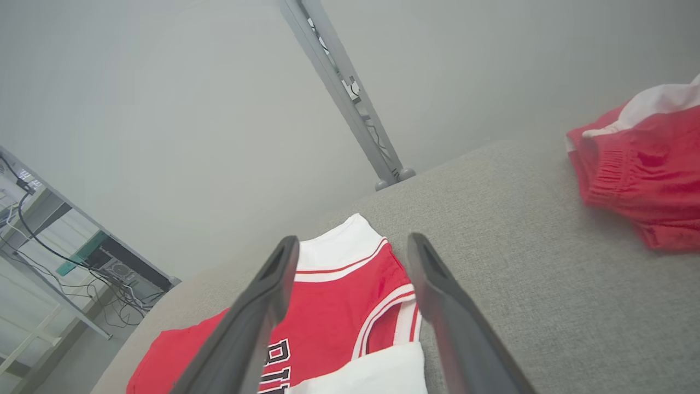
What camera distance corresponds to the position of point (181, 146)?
27.80 inches

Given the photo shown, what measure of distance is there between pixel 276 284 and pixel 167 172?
839 millimetres

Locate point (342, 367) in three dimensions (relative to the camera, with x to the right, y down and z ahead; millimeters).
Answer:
(-5, 133, 206)

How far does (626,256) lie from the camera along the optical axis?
0.172 m

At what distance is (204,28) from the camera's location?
1.783 feet

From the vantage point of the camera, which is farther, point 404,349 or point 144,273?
point 144,273

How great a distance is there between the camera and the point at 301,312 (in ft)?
0.946

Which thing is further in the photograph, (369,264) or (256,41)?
(256,41)

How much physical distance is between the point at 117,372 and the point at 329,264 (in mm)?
465

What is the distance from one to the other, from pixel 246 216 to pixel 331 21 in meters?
0.578

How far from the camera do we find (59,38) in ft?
1.842

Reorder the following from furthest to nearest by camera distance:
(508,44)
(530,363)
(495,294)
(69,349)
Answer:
(69,349) → (508,44) → (495,294) → (530,363)

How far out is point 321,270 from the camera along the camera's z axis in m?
0.320

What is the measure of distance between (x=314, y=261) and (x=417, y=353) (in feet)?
0.588

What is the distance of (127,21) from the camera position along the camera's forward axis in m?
0.540

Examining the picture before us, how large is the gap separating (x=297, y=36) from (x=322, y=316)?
53.1 centimetres

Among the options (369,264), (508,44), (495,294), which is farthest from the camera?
(508,44)

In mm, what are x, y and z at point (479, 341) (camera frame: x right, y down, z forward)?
(30, 34, 61)

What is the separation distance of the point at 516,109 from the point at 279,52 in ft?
1.719

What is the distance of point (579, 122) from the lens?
29.7cm

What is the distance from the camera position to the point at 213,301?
1.415ft

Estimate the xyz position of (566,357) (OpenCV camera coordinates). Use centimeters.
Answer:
(12.9, 9.6, 15.2)

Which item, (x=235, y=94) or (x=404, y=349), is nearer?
(x=404, y=349)
